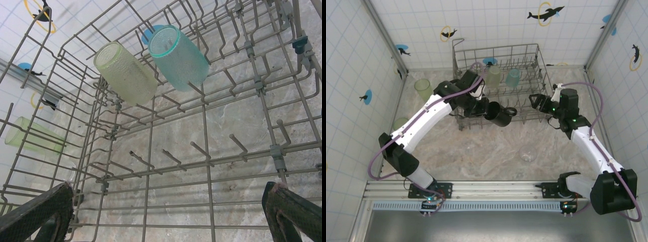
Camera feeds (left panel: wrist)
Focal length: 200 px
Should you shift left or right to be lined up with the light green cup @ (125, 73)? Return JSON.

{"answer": "left"}

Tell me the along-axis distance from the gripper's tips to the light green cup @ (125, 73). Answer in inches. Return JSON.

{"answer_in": 10.5}

